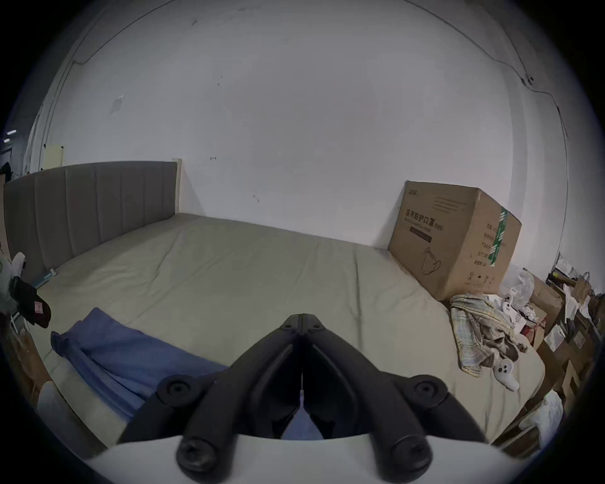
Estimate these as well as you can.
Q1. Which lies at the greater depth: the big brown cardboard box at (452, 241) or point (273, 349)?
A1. big brown cardboard box at (452, 241)

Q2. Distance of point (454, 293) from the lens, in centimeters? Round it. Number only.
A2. 57

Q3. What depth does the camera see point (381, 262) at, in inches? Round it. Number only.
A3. 35

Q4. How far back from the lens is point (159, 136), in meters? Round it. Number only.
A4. 0.89

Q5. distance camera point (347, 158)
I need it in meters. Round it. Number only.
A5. 0.97

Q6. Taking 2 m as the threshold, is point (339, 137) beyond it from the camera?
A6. no

